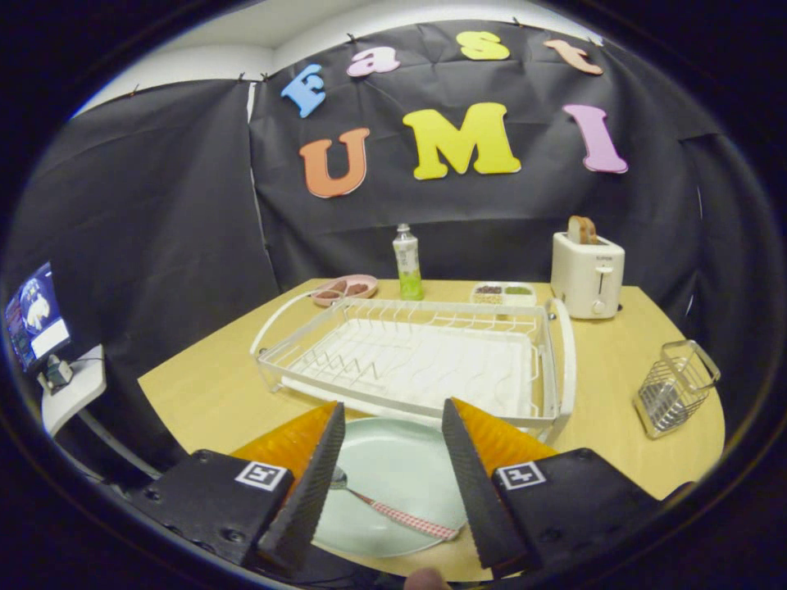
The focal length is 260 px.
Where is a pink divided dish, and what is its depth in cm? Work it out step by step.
Pixel: (346, 290)
Endpoints: (311, 297), (377, 282)
Size in pixels = sqrt((377 - 311)^2 + (297 - 282)^2) = 68 px
Real size: about 21.4 cm
Distance = focal length * real size / size in pixels = 260 * 21.4 / 68 = 81.8 cm
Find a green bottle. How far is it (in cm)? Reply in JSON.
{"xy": [407, 263], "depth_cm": 64.3}
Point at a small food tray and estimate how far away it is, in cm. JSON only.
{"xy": [503, 293], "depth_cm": 66.0}
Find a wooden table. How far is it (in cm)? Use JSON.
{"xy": [209, 393], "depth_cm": 34.8}
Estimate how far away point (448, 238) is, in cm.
82.7
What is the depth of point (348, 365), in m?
0.406
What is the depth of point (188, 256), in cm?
71.7
